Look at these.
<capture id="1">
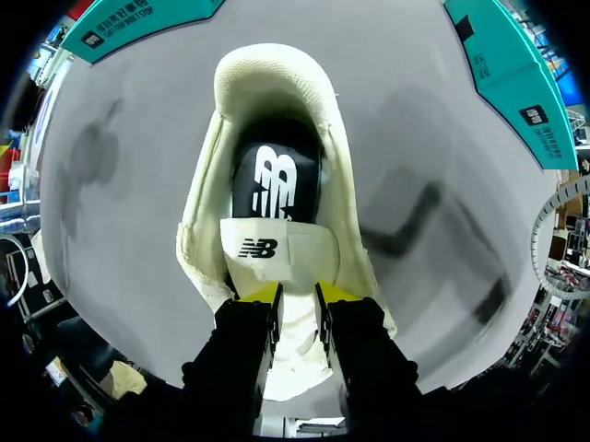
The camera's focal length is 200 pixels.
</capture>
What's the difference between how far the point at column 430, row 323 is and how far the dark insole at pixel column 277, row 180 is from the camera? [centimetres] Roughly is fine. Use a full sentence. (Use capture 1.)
Depth-wise, the point at column 430, row 323 exceeds the dark insole at pixel column 277, row 180 by 6 cm.
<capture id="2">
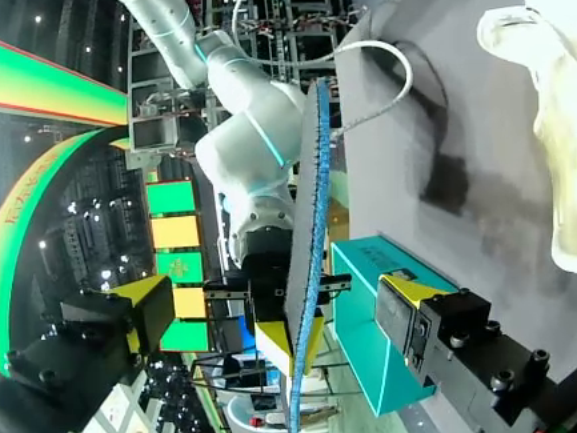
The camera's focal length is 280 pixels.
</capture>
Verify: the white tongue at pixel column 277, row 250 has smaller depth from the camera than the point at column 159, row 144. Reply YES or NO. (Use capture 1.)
YES
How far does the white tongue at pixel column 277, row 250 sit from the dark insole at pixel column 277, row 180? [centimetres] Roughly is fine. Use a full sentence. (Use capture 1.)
The white tongue at pixel column 277, row 250 lies at a distance from the dark insole at pixel column 277, row 180 of about 5 cm.
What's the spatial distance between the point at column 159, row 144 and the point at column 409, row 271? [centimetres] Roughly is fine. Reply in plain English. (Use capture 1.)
Straight-line distance, the point at column 159, row 144 to the point at column 409, row 271: 30 cm.
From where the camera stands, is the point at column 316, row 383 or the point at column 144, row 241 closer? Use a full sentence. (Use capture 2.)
Of the point at column 316, row 383 and the point at column 144, row 241, the lower depth value goes to the point at column 316, row 383.
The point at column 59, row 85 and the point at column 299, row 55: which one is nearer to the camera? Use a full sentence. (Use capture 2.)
Between the point at column 59, row 85 and the point at column 299, row 55, the one closer to the camera is the point at column 299, row 55.
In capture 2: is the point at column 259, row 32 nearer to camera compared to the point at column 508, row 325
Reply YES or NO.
NO
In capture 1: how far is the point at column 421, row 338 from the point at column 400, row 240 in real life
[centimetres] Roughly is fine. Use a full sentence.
From the point at column 400, row 240 to the point at column 421, row 338 it is 16 cm.
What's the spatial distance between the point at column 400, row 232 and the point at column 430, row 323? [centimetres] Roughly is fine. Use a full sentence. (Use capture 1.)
In the real scene, the point at column 400, row 232 and the point at column 430, row 323 are separated by 15 cm, point to point.
